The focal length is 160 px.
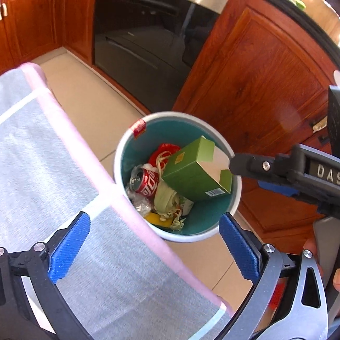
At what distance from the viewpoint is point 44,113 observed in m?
0.160

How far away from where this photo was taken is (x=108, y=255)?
0.134m

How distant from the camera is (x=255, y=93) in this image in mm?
337

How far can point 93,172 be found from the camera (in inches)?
6.28

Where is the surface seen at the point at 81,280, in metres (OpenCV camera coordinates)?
(-0.085, 0.112, 0.114)

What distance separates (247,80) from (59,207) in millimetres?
453

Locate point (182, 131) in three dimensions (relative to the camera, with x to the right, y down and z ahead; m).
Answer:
(0.027, -0.081, 0.332)

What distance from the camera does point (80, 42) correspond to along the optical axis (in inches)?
24.65

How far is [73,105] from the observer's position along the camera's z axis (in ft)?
2.270

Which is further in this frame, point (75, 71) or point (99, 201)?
point (75, 71)

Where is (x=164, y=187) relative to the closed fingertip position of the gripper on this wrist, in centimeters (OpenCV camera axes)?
(0.2, 0.1, 19.2)

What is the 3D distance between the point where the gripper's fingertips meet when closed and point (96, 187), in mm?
69

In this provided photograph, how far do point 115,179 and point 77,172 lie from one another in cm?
7.2

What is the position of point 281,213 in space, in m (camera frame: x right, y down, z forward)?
(0.441, 0.166, 0.507)

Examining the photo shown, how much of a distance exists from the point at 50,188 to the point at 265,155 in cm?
51.4

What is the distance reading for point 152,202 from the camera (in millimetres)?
344

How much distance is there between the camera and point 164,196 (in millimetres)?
318

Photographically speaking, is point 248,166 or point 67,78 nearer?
point 248,166

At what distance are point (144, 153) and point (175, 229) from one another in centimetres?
18.2

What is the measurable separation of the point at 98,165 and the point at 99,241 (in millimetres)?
86

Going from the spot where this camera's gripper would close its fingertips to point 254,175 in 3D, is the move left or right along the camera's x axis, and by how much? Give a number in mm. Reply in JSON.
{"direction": "right", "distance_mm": 80}

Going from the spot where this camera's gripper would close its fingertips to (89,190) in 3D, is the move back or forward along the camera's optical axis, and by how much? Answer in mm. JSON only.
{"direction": "forward", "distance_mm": 21}

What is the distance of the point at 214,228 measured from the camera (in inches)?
9.36

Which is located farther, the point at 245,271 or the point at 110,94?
the point at 110,94

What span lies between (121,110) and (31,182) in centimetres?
72.5

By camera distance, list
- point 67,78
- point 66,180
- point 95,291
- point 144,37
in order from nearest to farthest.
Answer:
point 95,291
point 66,180
point 144,37
point 67,78

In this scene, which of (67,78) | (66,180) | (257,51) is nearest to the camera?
(66,180)
